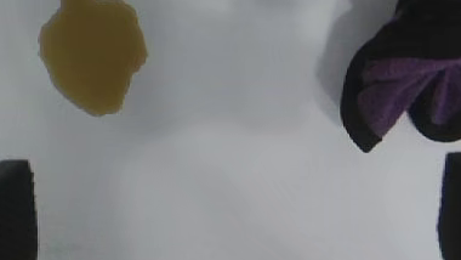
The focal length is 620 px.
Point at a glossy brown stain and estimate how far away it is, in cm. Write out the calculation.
Location: (92, 46)
Endpoints: (46, 22), (147, 52)
Apparent span = sqrt((147 - 46)^2 + (52 - 22)^2) = 105 px
Actual span ≈ 5.7 cm
Depth = focal length * actual span / apparent span = 620 * 5.7 / 105 = 33.7 cm
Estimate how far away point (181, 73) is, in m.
0.309
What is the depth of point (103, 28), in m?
0.320
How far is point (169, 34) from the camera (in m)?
0.311
